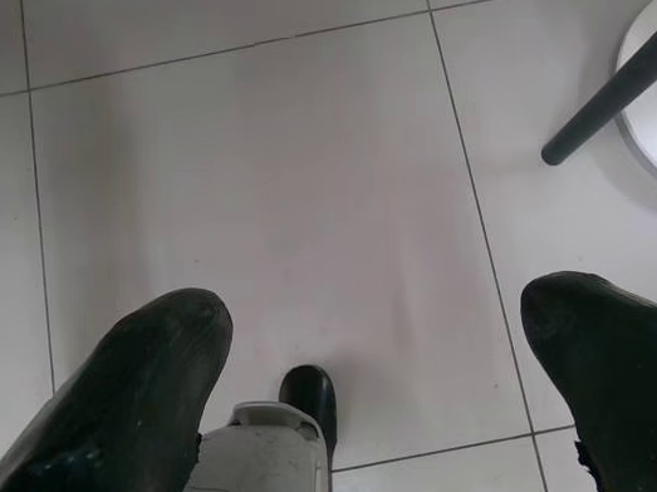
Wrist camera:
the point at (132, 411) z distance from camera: 2.5 in
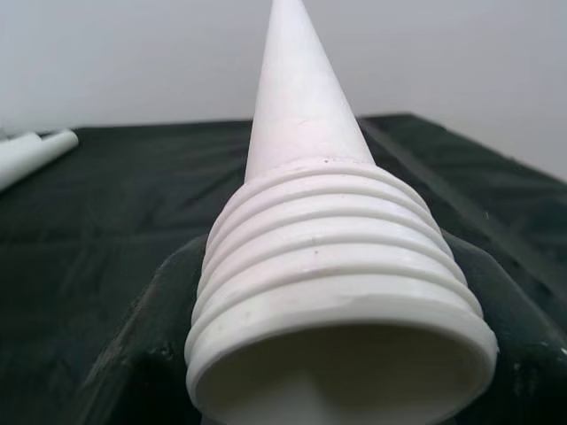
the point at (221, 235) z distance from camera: 2.5 in
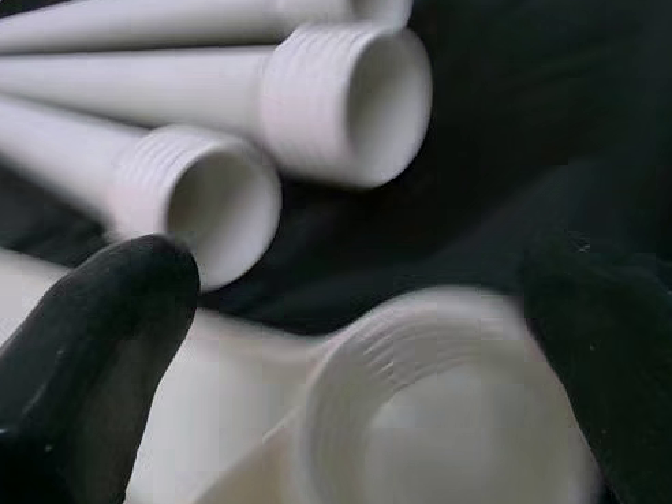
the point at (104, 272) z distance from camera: 2.9 in
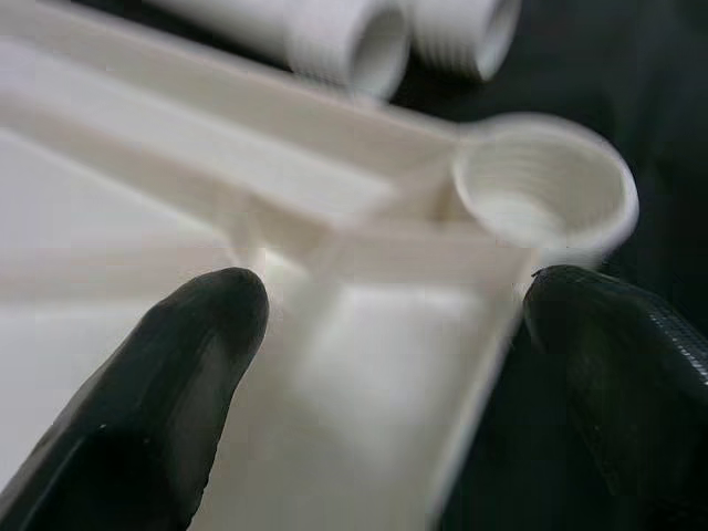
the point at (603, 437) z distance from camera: 2.9 in
